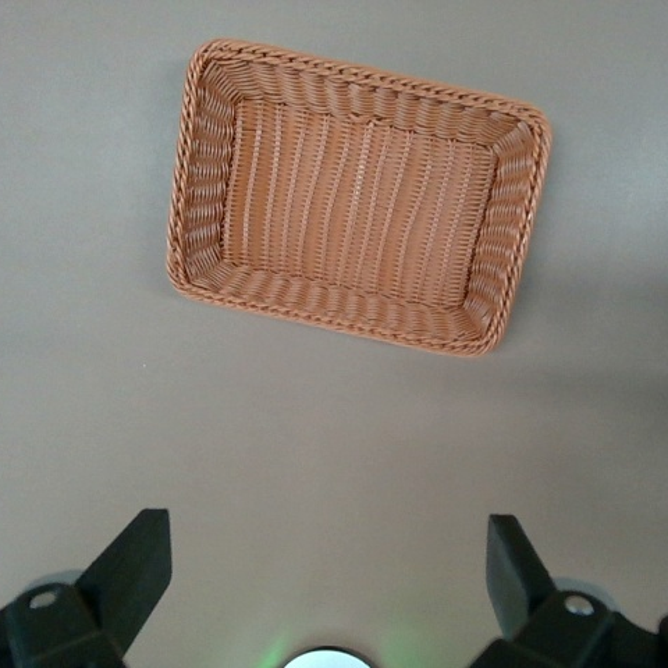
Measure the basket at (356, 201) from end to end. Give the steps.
Actual size ≈ 34.5 cm
Edge pixels: (176, 161), (527, 237)
Size in pixels = √((527 − 176)² + (237 − 161)²) = 359 px
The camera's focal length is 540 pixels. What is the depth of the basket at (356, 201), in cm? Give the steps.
Distance from the camera = focal length × actual size / size in pixels = 540 × 34.5 / 359 = 51.9 cm
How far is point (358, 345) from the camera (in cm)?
61.3
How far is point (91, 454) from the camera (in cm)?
65.7
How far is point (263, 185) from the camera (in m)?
0.573
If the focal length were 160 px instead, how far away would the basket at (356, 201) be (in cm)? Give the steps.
Distance from the camera = focal length × actual size / size in pixels = 160 × 34.5 / 359 = 15.4 cm
